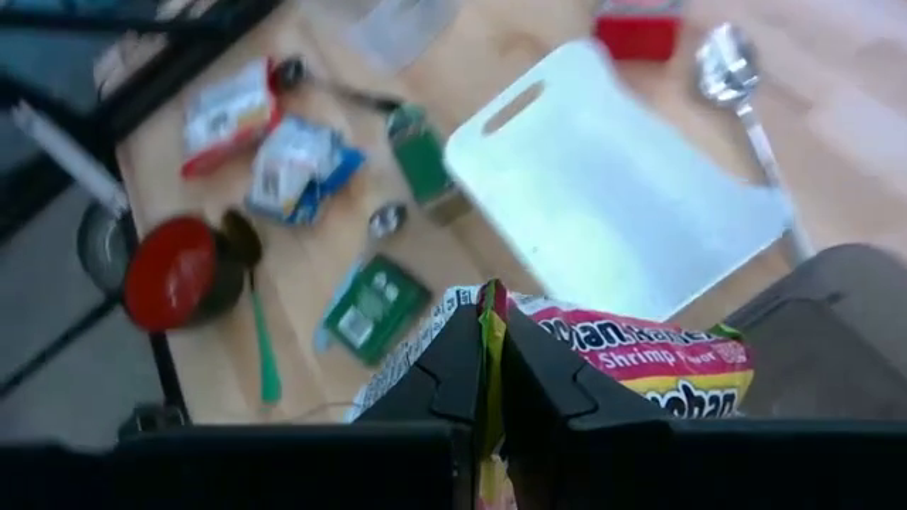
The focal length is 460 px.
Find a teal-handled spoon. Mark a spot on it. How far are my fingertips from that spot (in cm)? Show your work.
Where the fingertips would meet: at (496, 331), depth ≈ 10.9 cm
Teal-handled spoon: at (237, 228), depth ≈ 46.8 cm
Ahead = object depth − fingertip depth = 46.8 − 10.9 = 35.9 cm
Right of the fingertips ≈ -22.8 cm
Down from the fingertips ≈ -4.3 cm
Straight-line distance = √(ahead² + right² + down²) = √(35.9² + (-22.8)² + (-4.3)²) = 42.7 cm
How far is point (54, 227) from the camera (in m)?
0.65
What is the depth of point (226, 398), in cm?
44.3
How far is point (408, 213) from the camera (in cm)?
43.5
